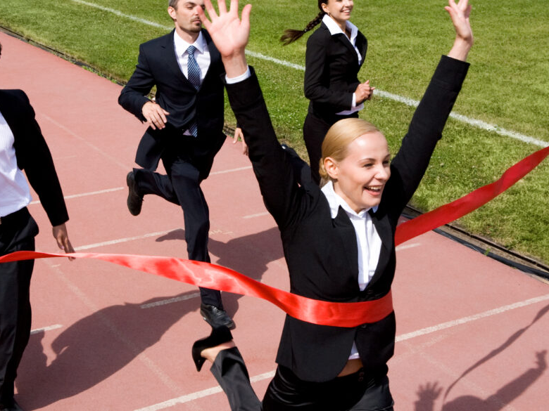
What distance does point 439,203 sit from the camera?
349 inches

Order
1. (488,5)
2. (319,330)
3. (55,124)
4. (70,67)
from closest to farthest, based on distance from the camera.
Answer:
(319,330) < (55,124) < (70,67) < (488,5)

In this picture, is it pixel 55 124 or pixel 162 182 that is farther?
pixel 55 124

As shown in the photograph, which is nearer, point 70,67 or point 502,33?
point 70,67

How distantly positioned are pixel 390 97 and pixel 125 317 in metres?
8.13

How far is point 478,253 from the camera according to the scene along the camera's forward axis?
304 inches

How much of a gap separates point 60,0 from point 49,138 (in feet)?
45.4

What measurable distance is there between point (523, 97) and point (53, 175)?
10309 millimetres

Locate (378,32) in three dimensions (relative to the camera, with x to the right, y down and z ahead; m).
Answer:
(2.44, -4.09, 18.91)

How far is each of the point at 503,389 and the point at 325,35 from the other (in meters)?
3.07

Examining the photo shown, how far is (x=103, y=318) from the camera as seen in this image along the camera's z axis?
634cm

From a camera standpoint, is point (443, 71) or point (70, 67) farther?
point (70, 67)

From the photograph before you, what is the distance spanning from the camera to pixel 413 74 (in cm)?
1493

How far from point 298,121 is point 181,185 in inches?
219

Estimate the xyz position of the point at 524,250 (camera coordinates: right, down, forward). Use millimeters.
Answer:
(2371, 429, 7726)

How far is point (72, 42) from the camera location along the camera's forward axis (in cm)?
1734

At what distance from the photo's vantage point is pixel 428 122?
3.62 metres

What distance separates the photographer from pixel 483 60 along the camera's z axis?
16150 millimetres

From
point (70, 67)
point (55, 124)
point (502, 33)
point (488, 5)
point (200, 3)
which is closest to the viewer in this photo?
point (200, 3)

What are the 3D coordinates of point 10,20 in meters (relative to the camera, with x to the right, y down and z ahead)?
(-6.73, -4.73, 19.89)

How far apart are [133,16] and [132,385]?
17046 millimetres

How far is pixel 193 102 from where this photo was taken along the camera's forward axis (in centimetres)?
632

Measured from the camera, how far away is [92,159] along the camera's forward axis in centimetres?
1012
